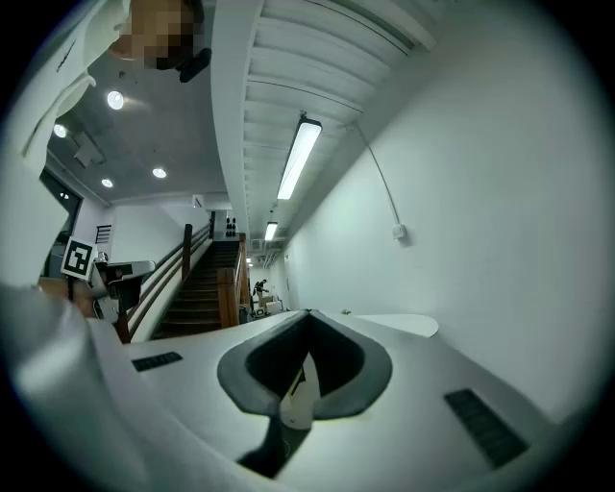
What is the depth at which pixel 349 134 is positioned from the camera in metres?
1.428

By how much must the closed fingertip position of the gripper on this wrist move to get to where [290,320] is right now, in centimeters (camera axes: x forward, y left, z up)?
(-1.7, 0.6, -0.1)

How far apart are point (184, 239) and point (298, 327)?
13.860 feet

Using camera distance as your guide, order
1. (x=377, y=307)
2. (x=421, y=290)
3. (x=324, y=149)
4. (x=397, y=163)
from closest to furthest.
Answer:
(x=421, y=290) < (x=397, y=163) < (x=377, y=307) < (x=324, y=149)

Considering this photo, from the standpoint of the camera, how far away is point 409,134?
781 mm

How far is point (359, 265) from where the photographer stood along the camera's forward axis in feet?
4.664

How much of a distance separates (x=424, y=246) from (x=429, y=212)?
0.217 metres

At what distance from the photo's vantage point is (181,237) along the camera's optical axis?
283.3 cm

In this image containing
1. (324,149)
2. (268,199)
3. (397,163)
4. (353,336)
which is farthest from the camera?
(268,199)

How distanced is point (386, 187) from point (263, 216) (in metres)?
2.907

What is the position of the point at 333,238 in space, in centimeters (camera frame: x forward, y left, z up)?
(188.8, -32.2, 2.2)

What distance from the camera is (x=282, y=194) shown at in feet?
6.440

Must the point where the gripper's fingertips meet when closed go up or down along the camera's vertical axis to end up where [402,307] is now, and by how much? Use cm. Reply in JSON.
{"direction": "down", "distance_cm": 45.8}

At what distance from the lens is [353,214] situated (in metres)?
1.494

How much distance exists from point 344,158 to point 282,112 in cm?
84.2

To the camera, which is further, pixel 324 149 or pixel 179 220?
pixel 179 220

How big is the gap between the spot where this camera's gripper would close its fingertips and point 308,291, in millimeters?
2895

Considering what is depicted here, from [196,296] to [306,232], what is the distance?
2.529m

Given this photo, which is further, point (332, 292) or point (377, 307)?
point (332, 292)

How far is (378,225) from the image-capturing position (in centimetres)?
118.1

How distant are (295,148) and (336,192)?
30.98 inches

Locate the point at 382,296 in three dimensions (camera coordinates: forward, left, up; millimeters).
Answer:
(1122, -630, -481)

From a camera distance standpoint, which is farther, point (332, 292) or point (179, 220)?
point (179, 220)

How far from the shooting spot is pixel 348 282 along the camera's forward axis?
160.6 centimetres

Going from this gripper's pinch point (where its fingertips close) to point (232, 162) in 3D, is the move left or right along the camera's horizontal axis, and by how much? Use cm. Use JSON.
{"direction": "left", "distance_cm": 85.8}

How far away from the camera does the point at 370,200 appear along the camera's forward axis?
1244mm

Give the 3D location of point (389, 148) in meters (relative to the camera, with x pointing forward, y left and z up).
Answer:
(0.974, -0.650, 0.747)
